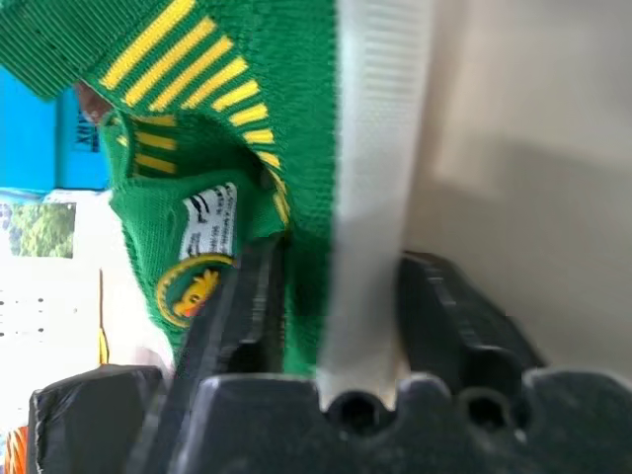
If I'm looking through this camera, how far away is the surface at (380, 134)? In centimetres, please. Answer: 8.6 cm
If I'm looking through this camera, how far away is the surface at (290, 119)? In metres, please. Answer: 0.086 m
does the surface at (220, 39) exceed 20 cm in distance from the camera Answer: no
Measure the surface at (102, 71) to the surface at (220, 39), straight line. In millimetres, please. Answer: 30 mm
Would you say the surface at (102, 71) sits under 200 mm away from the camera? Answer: yes
